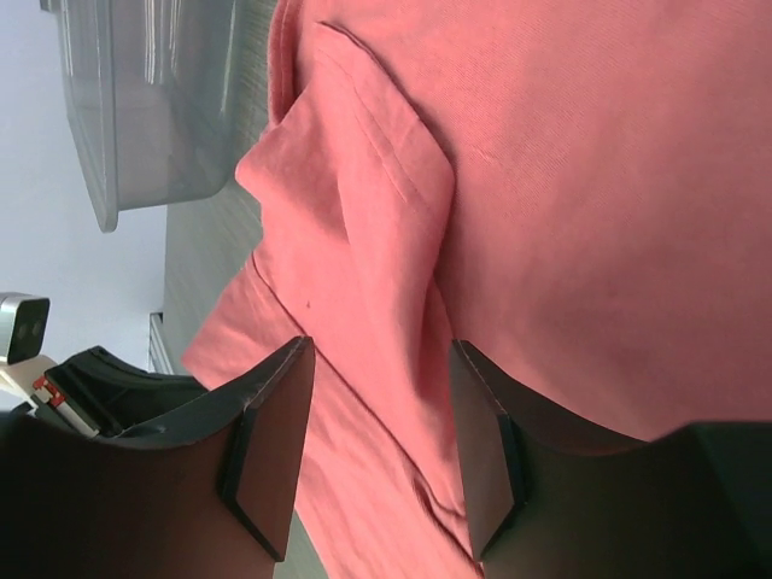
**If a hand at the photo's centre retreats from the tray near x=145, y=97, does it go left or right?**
right

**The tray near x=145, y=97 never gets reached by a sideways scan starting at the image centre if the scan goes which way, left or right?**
right

